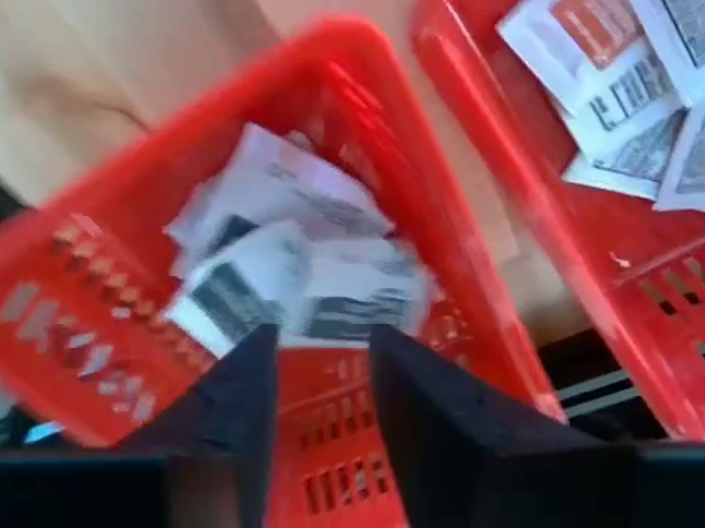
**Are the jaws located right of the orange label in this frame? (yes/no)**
No

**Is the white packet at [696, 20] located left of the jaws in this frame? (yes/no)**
No

